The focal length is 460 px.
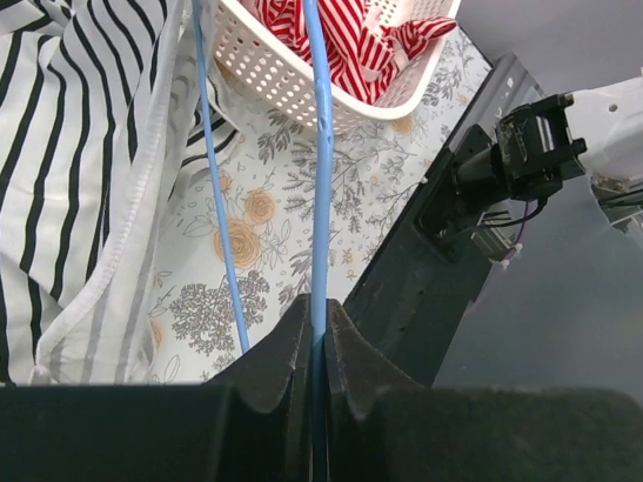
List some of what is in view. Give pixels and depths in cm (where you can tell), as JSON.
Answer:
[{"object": "wire", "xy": [317, 200]}, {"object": "red-striped garment", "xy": [343, 25], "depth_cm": 42.3}]

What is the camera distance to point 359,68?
0.431 meters

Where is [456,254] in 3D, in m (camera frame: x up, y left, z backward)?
(-0.015, -0.151, -0.515)

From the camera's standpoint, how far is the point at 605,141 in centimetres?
39.9

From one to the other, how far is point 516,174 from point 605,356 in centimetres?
35.2

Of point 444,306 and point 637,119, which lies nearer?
point 637,119

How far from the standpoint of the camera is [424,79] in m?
0.431

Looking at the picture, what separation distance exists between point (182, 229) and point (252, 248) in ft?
0.194

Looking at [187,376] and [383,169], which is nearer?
[187,376]

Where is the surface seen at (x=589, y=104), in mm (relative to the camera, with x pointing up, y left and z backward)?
(121, -237, -405)

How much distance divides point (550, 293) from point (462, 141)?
0.753 ft

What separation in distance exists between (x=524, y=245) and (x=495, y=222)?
0.067 metres

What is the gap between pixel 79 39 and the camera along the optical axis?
30.3cm

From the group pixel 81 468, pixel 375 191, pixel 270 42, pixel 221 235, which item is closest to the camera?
pixel 81 468

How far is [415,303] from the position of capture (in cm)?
46.7

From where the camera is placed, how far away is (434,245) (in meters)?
0.503

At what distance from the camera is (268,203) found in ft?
1.339

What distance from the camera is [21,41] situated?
31.7cm
